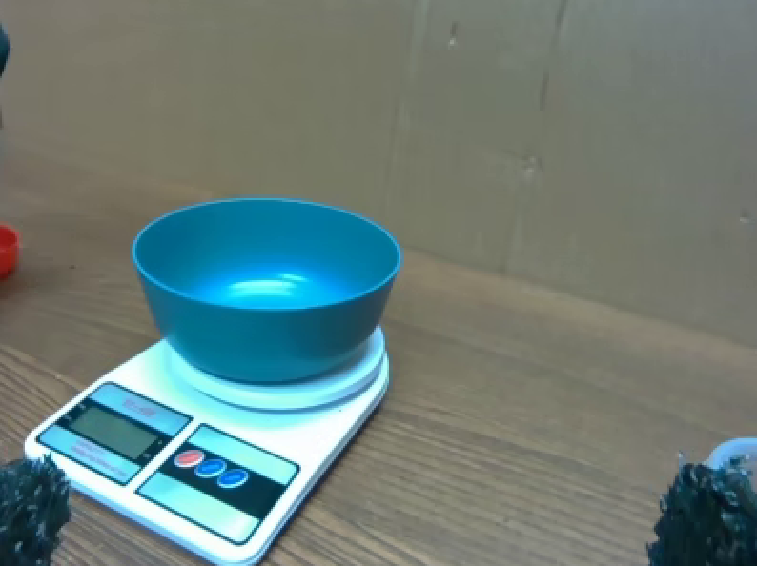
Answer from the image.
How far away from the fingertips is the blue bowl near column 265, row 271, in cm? 39 centimetres.
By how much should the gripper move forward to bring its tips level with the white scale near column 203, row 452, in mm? 193 millimetres.
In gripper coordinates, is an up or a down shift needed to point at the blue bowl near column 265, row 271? Down.
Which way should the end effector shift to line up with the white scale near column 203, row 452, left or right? Left.
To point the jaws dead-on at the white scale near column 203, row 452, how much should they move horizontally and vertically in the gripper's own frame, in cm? 9 centimetres to the left, 16 centimetres down.
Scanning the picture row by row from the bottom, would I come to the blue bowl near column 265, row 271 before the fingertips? No.
